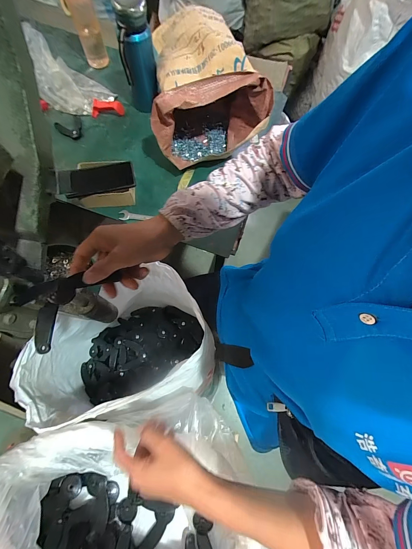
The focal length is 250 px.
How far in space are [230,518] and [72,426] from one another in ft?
0.930

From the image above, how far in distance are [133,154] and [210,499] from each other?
728 millimetres

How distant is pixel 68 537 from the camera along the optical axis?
15.42 inches

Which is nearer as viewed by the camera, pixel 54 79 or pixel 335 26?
pixel 54 79

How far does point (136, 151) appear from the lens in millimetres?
678

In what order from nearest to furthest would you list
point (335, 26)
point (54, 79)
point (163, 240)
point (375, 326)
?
point (375, 326) < point (163, 240) < point (54, 79) < point (335, 26)

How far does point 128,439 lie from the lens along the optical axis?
424mm

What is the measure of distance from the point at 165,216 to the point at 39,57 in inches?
23.58

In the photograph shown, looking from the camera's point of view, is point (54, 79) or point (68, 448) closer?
point (68, 448)

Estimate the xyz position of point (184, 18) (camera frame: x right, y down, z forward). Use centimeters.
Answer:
(-5.2, -60.2, 59.3)

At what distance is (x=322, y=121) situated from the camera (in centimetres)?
23.7

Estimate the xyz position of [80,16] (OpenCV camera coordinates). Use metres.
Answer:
(-0.294, -0.605, 0.591)

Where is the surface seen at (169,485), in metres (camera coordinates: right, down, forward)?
(-0.044, 0.252, 0.301)

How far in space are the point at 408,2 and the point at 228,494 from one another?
1.350 m

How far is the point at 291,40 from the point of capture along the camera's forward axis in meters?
1.479

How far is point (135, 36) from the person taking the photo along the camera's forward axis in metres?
0.525

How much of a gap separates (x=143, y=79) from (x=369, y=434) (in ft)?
2.600

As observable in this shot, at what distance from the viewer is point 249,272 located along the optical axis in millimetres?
450

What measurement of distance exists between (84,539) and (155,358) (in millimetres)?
350

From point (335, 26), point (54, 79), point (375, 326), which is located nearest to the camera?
point (375, 326)

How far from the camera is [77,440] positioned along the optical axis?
40.7 centimetres

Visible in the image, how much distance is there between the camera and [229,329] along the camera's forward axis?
0.454 metres

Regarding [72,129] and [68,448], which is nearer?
[68,448]
